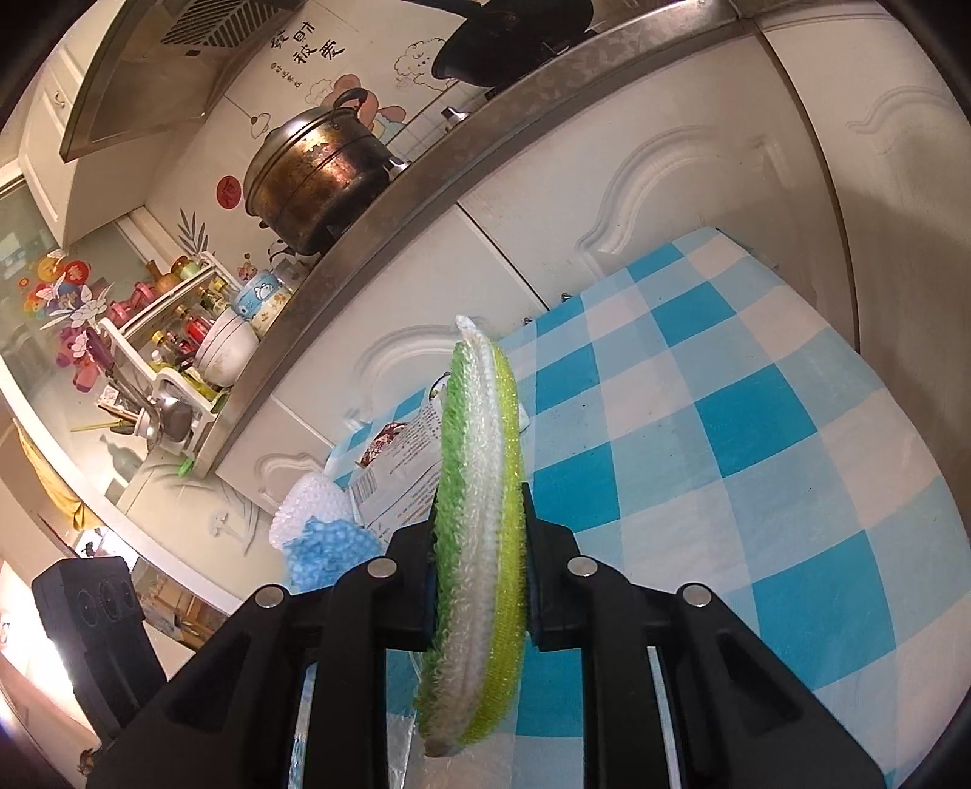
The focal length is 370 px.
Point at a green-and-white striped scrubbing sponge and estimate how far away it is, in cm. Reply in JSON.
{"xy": [473, 661], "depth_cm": 6.6}
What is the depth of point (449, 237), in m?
0.367
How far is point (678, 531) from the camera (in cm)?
15.3
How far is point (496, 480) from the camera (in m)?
0.091
